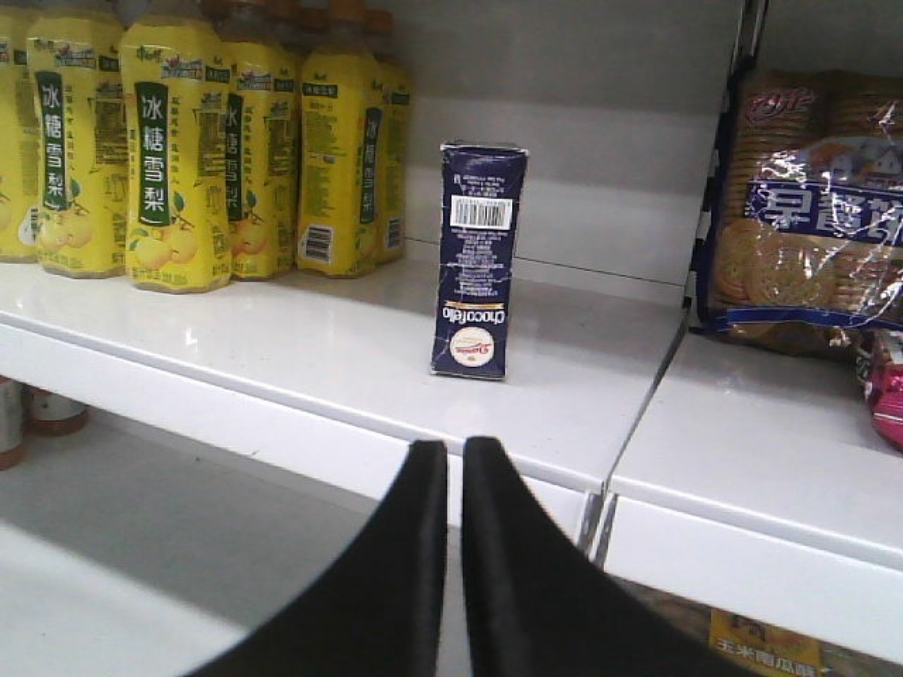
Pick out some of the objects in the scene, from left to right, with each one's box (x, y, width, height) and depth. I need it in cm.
- yellow drink bottle: [0, 3, 40, 259]; 49.6 cm
- yellow drink bottle: [27, 0, 100, 278]; 45.6 cm
- brown jar: [27, 386, 60, 50]; 82.5 cm
- yellow drink bottle: [120, 0, 111, 293]; 43.8 cm
- yellow drink bottle: [220, 0, 78, 279]; 50.9 cm
- yellow drink bottle: [296, 0, 88, 276]; 52.6 cm
- yellow drink bottle: [365, 10, 47, 254]; 61.0 cm
- dark blue box: [432, 141, 96, 238]; 34.2 cm
- yellow and black package: [700, 72, 203, 286]; 44.7 cm

